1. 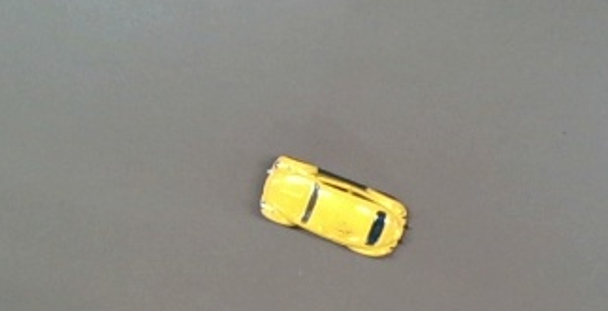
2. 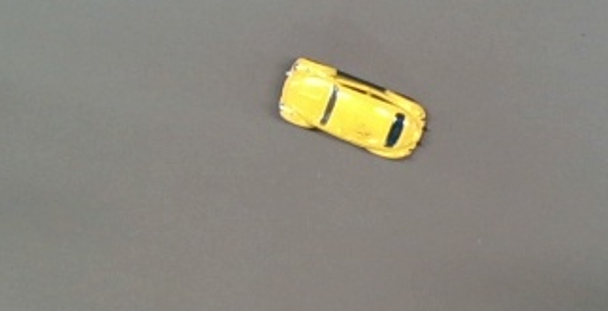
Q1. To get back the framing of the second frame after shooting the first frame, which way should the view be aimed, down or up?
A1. Down.

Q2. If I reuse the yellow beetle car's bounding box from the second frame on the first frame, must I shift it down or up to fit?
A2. Down.

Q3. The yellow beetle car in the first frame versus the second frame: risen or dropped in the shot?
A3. Dropped.

